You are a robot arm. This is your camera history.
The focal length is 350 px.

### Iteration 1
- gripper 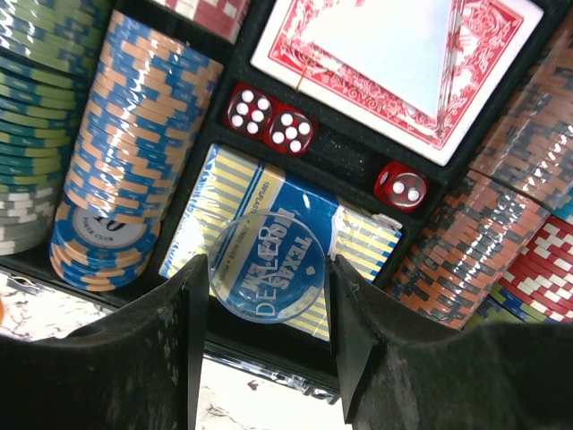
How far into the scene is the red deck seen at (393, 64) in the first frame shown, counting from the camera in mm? 126 millimetres
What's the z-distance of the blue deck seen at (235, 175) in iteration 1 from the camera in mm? 143 millimetres

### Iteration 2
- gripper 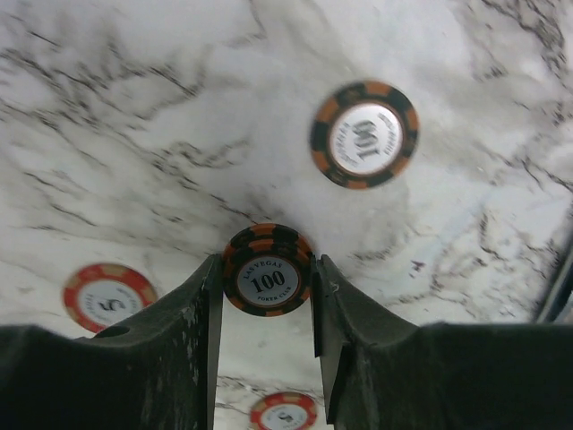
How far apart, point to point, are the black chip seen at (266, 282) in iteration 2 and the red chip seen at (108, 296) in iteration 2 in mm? 72 millimetres
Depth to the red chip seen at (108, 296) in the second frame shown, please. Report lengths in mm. 154 millimetres
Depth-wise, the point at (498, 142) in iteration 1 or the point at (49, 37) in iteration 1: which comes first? The point at (49, 37) in iteration 1
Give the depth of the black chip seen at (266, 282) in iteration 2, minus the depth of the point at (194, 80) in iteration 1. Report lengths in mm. 28 millimetres
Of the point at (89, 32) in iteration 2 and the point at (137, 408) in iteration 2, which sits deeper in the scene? The point at (89, 32) in iteration 2
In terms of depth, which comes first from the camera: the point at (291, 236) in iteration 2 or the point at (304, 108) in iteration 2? The point at (304, 108) in iteration 2
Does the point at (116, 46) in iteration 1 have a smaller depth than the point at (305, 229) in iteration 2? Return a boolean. True
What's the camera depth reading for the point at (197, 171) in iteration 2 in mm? 132 millimetres
